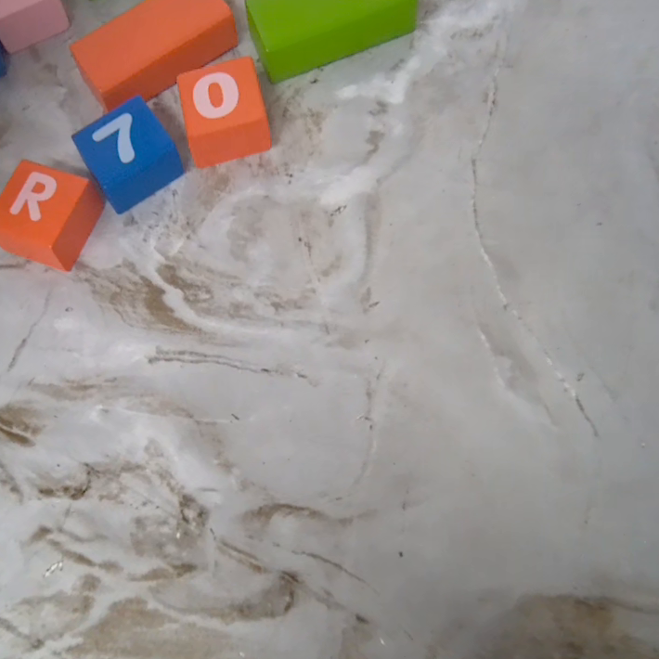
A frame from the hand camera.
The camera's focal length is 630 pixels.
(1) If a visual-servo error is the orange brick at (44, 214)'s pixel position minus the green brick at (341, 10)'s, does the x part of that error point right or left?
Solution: Left
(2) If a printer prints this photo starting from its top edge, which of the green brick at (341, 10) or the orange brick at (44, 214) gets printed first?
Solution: The green brick
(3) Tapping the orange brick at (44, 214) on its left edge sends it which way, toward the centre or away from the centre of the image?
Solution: Toward the centre
